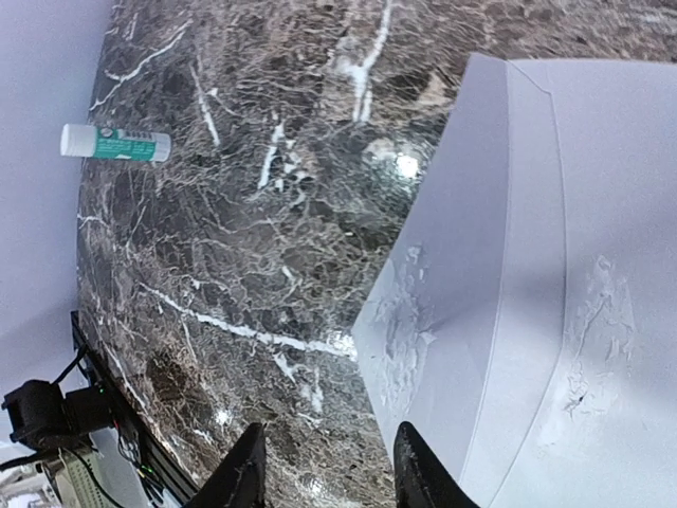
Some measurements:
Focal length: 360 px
wrist-cam fingertip alignment to the green label - 160 millimeters left, then 62 millimeters up
fingertip approach offset of the green label - 178 millimeters
